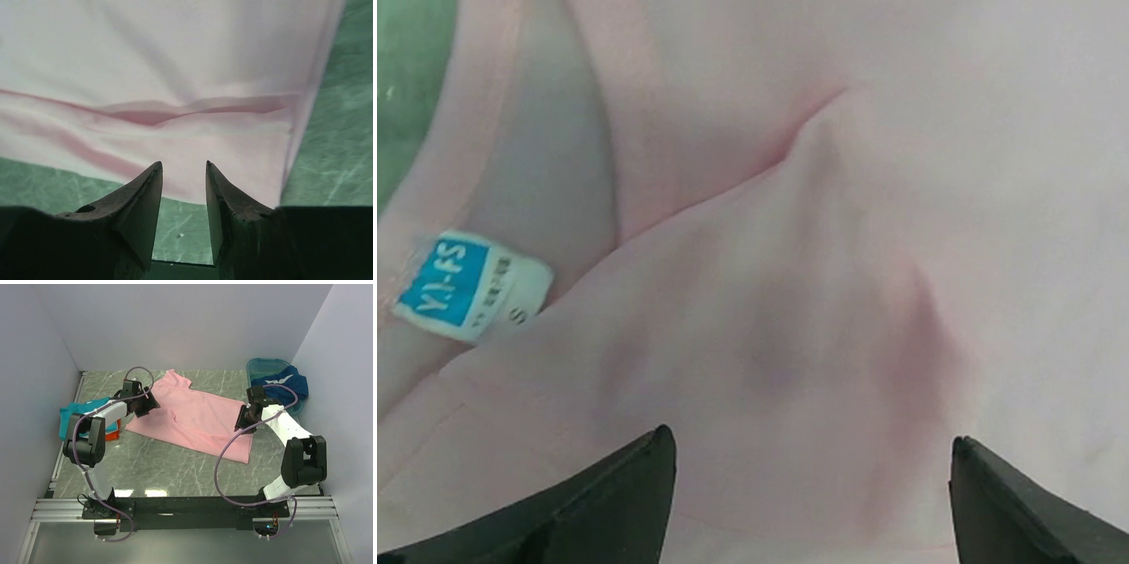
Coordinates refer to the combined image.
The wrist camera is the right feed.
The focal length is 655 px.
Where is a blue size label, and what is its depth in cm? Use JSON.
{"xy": [471, 284], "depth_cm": 15.3}
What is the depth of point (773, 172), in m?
0.184
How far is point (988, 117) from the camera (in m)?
0.218
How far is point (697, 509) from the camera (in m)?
0.203
